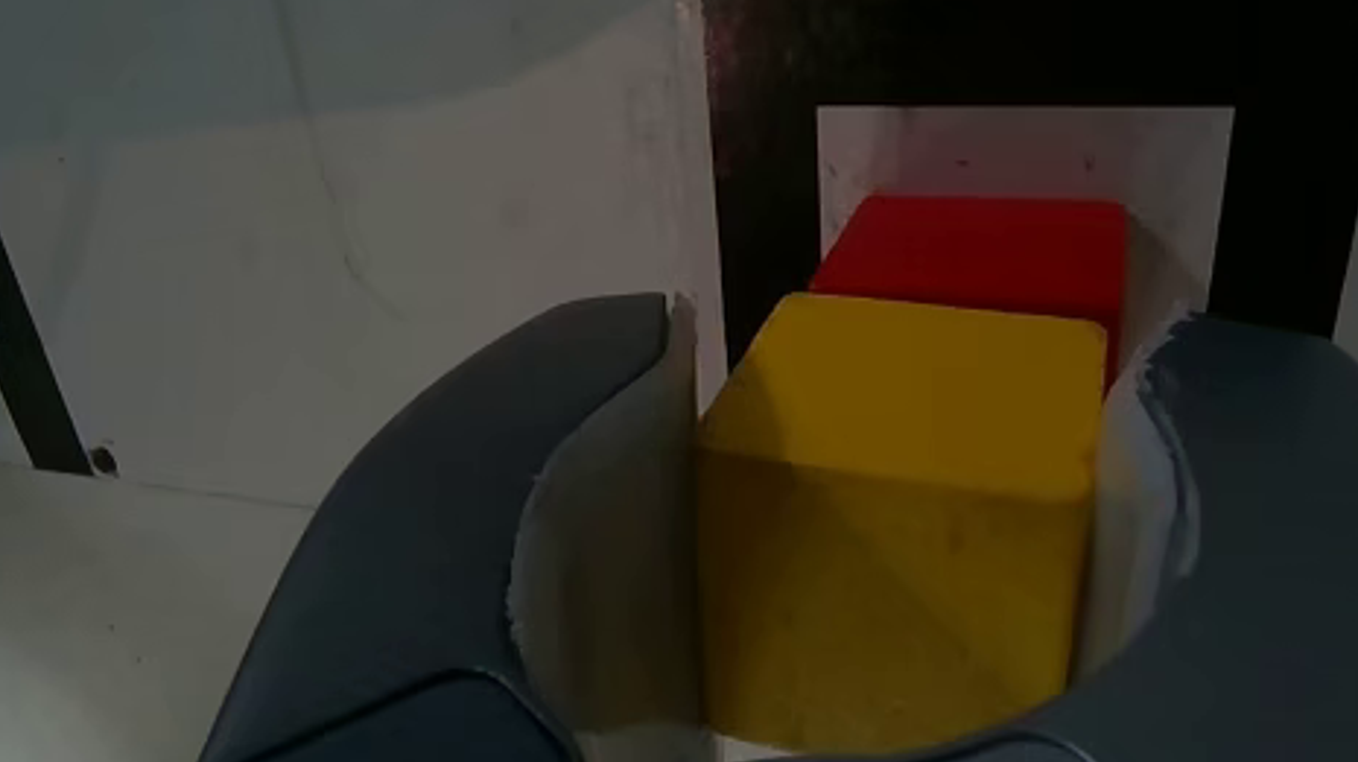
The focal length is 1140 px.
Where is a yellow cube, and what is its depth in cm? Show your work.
Location: (903, 518)
Endpoints: (697, 513), (1087, 545)
Size in pixels = √((1087 − 697)² + (545 − 513)²) = 391 px
Physical size ≈ 3.6 cm
Depth = focal length × physical size / size in pixels = 1140 × 3.6 / 391 = 10.5 cm
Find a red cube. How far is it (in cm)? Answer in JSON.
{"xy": [979, 255], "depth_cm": 15.8}
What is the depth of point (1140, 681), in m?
0.064
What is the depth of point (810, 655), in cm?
11.2
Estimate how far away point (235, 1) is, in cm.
20.7
